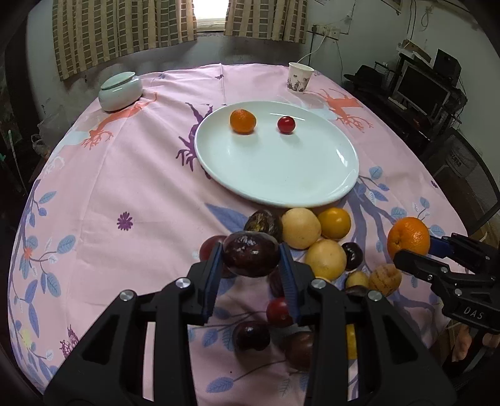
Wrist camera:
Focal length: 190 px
1. Reply with right or left: which side of the dark wrinkled fruit at pixel (250, 254) is the small orange at pixel (408, 233) on in the image?
Right.
2. I need the cherry-red fruit at pixel (285, 123) at the small orange at pixel (408, 233). Do I move it left or right in the picture?
Right.
3. In the image, to move the paper cup to the small orange at pixel (408, 233), is the direction down or up?
Down.
4. Based on the image, is the dark wrinkled fruit at pixel (250, 254) more than 1 centimetre across? (Y/N)
Y.
5. Regarding the picture, is the dark wrinkled fruit at pixel (250, 254) down or up from the paper cup?
Down.
6. depth relative to the camera, the dark wrinkled fruit at pixel (250, 254) vs the paper cup: farther or closer?
Closer.
7. Which direction in the image, down or up, should the dark wrinkled fruit at pixel (250, 254) be moved toward the cherry-red fruit at pixel (285, 123)?
Up.
